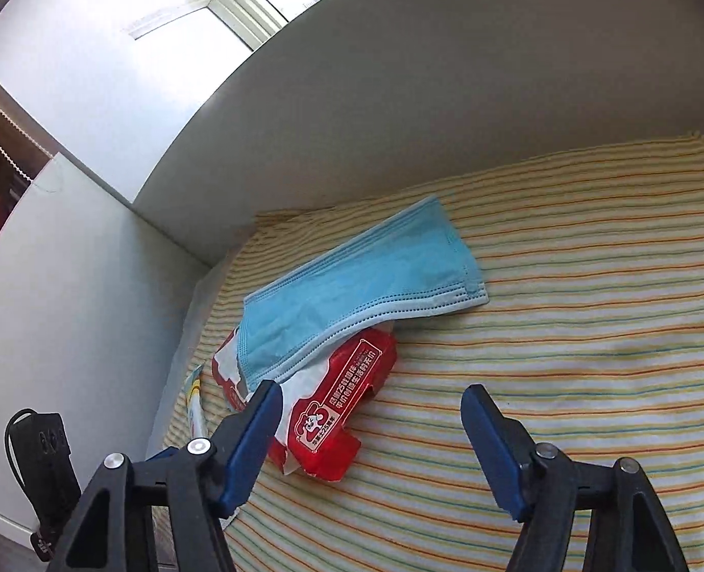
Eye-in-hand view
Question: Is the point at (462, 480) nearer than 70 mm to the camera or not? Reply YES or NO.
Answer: NO.

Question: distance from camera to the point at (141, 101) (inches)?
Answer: Roughly 17.4 in.

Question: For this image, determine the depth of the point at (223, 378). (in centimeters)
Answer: Roughly 21.3 cm.

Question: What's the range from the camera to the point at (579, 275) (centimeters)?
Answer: Roughly 12.7 cm.

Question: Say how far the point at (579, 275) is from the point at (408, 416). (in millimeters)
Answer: Roughly 112 mm.

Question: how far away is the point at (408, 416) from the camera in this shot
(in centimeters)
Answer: Roughly 14.5 cm.

